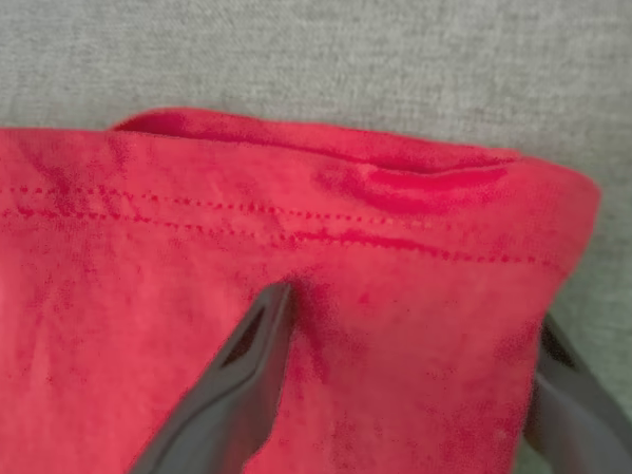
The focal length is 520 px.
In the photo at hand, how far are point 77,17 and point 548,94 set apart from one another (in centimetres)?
11.6

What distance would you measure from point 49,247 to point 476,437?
108 millimetres

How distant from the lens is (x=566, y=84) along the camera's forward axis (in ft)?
0.30

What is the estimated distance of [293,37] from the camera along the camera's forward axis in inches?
4.48

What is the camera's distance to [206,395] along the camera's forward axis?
0.263 feet

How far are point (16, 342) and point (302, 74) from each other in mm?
94

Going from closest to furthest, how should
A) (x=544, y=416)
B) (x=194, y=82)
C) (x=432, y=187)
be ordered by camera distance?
(x=544, y=416), (x=432, y=187), (x=194, y=82)

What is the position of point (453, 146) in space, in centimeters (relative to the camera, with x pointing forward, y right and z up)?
(9.7, 2.6, 1.8)

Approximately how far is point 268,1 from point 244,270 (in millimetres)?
59

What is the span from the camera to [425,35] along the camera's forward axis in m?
0.10

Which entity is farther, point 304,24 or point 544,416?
point 304,24

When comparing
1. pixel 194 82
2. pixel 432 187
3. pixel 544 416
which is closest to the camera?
pixel 544 416

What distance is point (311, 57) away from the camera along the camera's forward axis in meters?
0.11

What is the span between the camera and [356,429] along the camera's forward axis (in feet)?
0.32

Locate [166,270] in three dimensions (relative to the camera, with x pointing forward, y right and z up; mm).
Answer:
(120, -33, -8)

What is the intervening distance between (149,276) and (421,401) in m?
0.07

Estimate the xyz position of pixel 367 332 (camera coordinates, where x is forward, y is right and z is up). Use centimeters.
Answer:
(9.9, 1.0, -1.8)

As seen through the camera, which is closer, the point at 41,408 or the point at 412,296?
the point at 412,296

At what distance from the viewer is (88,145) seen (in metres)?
0.13

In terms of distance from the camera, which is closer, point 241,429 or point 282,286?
point 241,429

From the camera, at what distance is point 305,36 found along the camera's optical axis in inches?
4.44

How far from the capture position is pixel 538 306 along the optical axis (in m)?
0.09

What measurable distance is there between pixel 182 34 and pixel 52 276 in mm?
65
